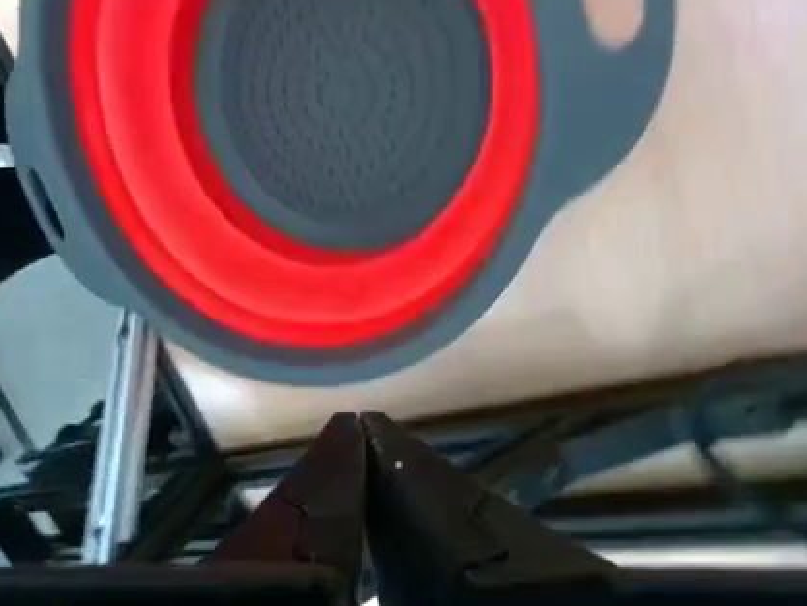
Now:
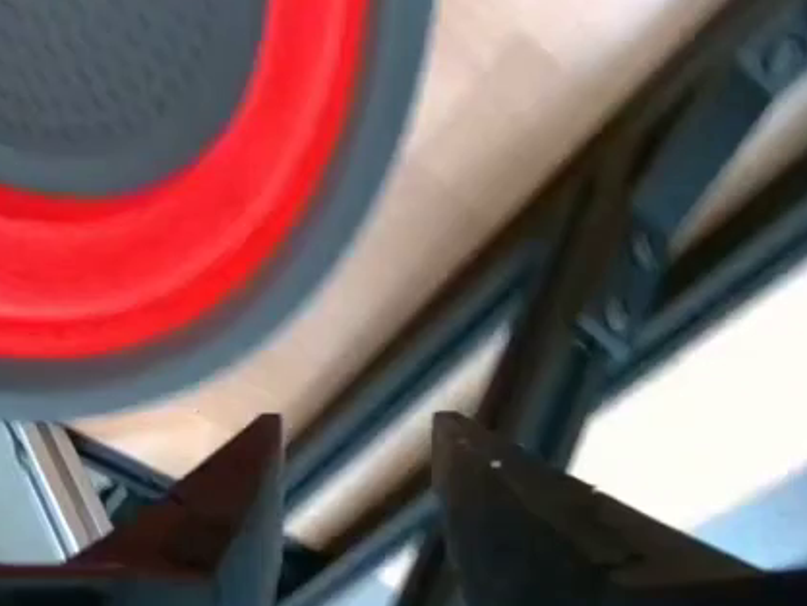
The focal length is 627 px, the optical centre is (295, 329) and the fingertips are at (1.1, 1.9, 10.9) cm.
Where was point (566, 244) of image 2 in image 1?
[520, 441]
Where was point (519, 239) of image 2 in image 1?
[501, 420]
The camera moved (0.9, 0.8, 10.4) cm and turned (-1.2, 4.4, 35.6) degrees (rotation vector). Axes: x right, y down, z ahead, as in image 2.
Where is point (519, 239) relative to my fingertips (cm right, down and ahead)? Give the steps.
Match in image 1: (501, 420)
Lens distortion: small
Without the rotation = (501, 420) rotated by (1.2, -4.4, -35.6) degrees = (462, 286)
Shift in x = 462 - 519 = -57 px
Pixels from centre = 462 - 295 = 167 px
Depth = (focal length · move right - pixels from centre · move ahead) / shift = (627 · 0.9 - 167 · 10.4) / (-57) = (564.3 - 1736.8) / (-57) = -1172.5 / (-57) = 20.6 cm
Right of the camera = (x - centre x) · depth / focal length = (519 - 295) · 20.6 / 627 = 7.4 cm
Down from the camera = (y - centre y) · depth / focal length = (239 - 329) · 20.6 / 627 = -3.0 cm
From the fingertips = (right, down, depth) - fingertips = (7.4, -3.0, 20.6) - (1.1, 1.9, 10.9) = (6.3, -4.9, 9.7) cm
Between the fingers? no
